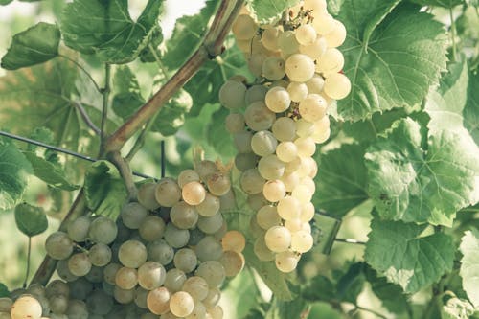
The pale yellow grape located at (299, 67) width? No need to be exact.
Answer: 15 millimetres.
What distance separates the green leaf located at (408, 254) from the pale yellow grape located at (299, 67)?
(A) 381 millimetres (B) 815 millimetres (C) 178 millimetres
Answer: C
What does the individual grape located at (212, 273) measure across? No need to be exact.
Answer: 15 millimetres.
